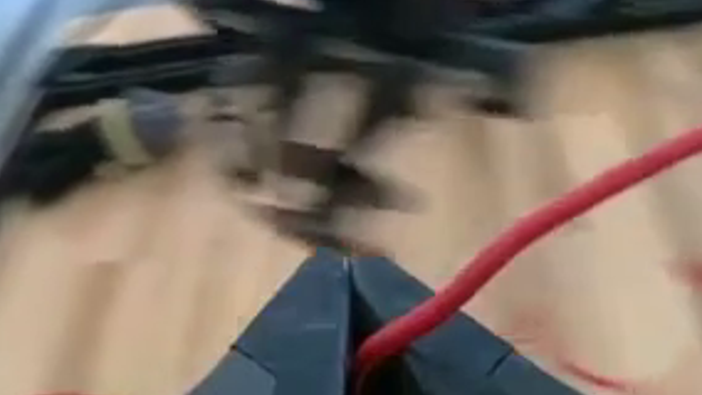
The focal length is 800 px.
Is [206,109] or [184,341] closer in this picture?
[184,341]

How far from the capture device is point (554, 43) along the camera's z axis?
72.7cm

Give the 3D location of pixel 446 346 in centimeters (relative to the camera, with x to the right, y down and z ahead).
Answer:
(0.9, 1.4, 7.8)

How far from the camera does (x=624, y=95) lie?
25.88 inches

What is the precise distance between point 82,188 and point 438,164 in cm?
30.5

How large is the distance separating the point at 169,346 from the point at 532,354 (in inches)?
9.14

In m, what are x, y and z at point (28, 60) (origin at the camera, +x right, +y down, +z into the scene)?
(-1.163, -0.493, 2.770)

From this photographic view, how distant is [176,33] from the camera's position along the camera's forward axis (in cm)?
83.1

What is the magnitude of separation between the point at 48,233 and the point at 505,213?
362mm

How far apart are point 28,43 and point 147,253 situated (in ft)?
8.46

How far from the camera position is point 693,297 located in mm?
502

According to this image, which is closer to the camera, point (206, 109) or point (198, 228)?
point (198, 228)

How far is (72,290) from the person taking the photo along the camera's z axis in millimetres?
585

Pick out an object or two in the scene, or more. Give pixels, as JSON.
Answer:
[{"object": "red wire", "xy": [409, 324]}]

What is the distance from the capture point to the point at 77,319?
1.846 feet

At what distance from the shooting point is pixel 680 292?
504mm

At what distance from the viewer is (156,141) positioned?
65.5cm

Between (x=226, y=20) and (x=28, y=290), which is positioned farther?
(x=28, y=290)
